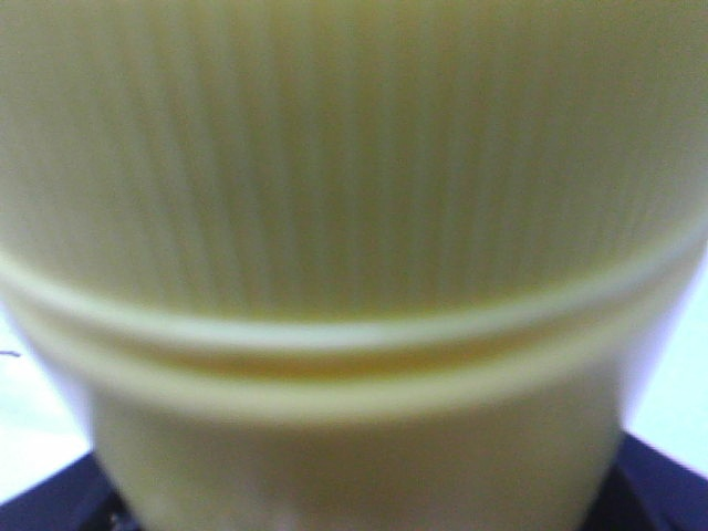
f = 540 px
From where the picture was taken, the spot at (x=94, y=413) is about 0.124 meters away.
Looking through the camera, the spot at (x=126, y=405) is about 0.124 meters away.
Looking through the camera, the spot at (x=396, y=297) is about 0.142 meters away.
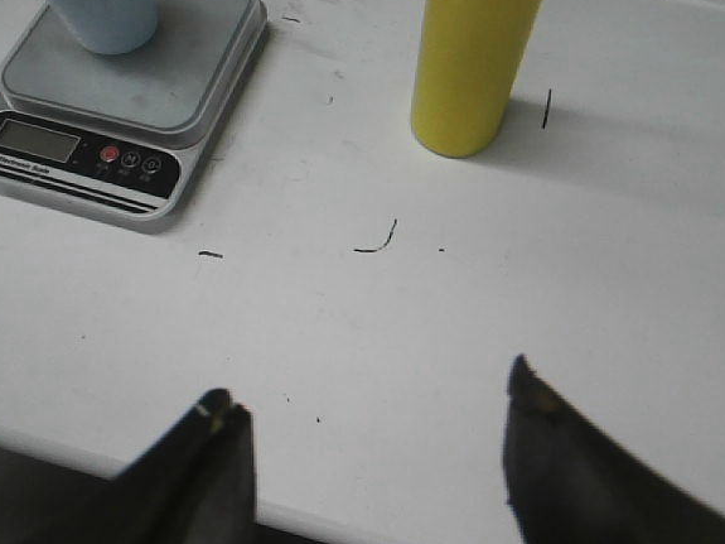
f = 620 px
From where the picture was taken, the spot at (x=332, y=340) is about 0.372 meters away.
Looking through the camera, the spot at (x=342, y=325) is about 0.377 meters away.
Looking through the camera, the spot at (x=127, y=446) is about 0.343 meters away.
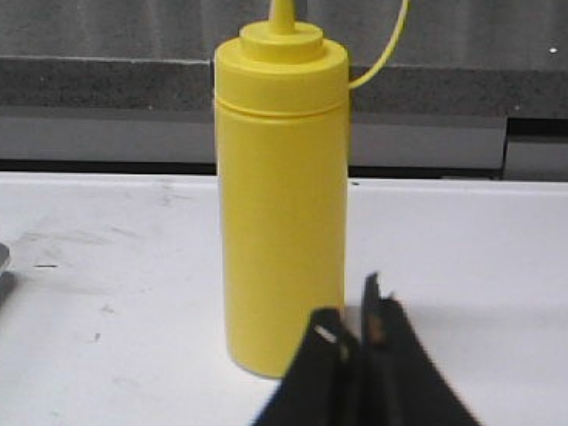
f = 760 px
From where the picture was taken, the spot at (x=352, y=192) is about 0.575 meters away.
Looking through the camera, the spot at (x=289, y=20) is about 0.333 meters away.
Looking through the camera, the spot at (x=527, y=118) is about 0.567 meters away.
